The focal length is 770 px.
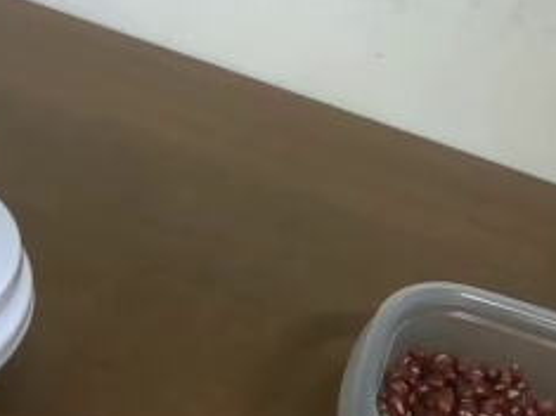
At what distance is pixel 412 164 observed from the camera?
22.39 inches

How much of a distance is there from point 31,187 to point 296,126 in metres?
0.203

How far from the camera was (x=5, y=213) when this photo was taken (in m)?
0.346

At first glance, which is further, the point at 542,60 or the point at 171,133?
the point at 542,60

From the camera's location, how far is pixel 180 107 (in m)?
0.564

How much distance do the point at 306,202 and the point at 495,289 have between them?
13.0 cm

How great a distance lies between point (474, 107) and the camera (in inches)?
23.47

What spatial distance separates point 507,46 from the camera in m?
0.567

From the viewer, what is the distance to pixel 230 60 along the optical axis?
0.642m

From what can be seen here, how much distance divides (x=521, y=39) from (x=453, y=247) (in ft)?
0.618

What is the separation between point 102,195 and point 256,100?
0.189 metres

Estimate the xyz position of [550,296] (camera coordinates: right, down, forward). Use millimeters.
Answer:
(167, 55, 453)

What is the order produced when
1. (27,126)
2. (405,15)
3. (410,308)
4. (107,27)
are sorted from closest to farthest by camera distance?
(410,308) → (27,126) → (405,15) → (107,27)

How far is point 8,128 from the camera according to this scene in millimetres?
491

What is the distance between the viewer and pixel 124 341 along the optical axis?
0.356m

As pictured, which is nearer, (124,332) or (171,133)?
(124,332)

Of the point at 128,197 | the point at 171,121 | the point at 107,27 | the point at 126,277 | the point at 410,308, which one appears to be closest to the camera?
the point at 410,308

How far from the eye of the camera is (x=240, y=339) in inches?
14.56

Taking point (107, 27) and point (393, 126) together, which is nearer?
point (393, 126)

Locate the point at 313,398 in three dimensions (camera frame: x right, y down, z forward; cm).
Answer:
(1.6, 8.5, 34.4)

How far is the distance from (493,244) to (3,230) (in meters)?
0.292

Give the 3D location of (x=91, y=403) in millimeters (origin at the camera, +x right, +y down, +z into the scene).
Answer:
(-71, 77, 322)

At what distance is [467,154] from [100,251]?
0.318 metres
